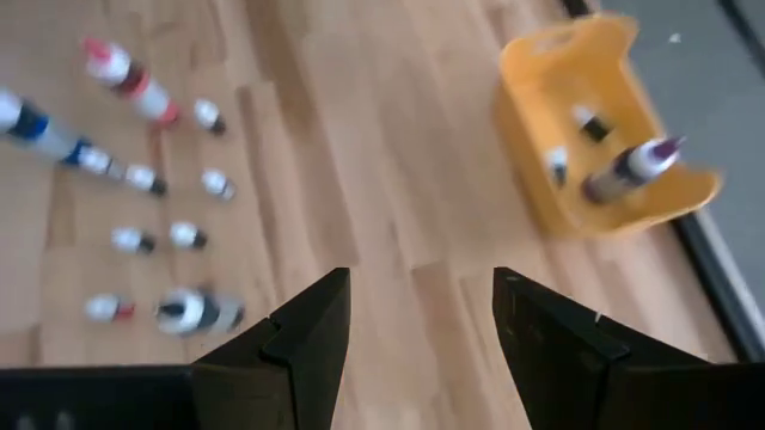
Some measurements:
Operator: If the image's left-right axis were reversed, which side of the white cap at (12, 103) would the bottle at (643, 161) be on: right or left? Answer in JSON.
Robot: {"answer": "left"}
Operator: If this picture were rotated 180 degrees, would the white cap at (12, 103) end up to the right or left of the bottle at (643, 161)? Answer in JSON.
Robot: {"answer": "right"}
